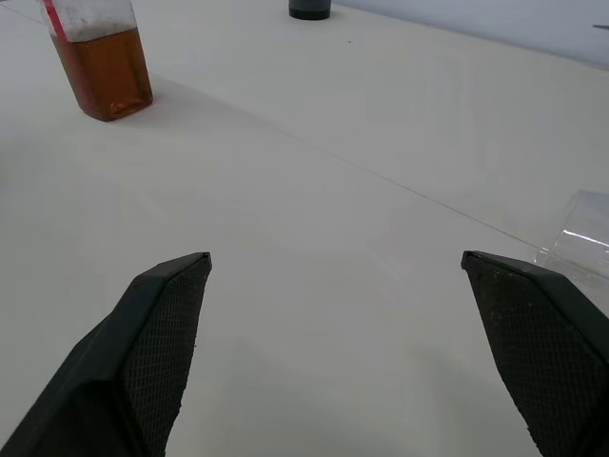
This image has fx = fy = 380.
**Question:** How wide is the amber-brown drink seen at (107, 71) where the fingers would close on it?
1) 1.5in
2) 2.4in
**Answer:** 2

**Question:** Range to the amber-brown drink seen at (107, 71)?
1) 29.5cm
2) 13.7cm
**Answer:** 1

